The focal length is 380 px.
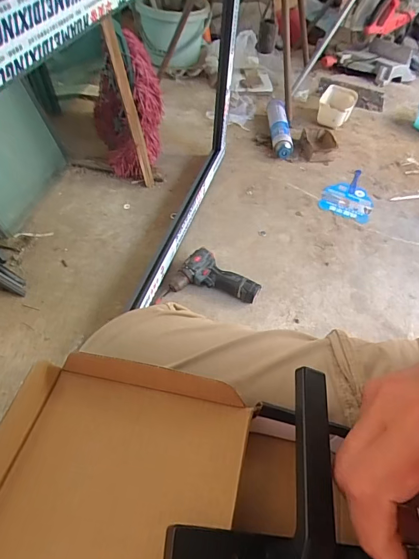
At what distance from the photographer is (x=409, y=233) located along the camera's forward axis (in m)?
1.21

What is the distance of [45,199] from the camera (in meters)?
1.20

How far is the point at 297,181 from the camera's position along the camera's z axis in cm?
134.9

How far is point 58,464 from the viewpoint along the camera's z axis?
24.4cm

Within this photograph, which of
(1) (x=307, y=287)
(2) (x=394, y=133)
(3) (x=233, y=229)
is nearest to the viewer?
(1) (x=307, y=287)

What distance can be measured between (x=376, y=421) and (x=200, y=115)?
1.61m

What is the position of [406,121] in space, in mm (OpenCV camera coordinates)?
(902, -723, 1751)

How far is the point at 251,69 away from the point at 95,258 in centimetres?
130.8

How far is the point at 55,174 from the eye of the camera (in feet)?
4.18

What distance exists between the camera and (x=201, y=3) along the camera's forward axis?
194.7 centimetres

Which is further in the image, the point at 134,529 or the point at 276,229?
the point at 276,229

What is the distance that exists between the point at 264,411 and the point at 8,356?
0.77m

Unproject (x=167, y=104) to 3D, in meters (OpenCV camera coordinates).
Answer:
(-0.182, -0.752, 1.649)

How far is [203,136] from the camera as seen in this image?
1.52 metres

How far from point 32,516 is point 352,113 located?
184.3 centimetres

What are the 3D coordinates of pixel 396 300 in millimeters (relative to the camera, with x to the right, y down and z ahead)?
(501, 56, 1027)

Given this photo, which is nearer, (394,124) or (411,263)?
(411,263)

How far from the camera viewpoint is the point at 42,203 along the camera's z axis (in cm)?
118.8

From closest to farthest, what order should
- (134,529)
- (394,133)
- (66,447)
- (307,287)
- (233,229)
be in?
(134,529)
(66,447)
(307,287)
(233,229)
(394,133)

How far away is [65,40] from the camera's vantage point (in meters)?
0.39

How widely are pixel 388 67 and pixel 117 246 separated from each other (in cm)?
190.2

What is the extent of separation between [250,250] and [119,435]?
2.864 feet

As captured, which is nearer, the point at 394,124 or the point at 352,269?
the point at 352,269
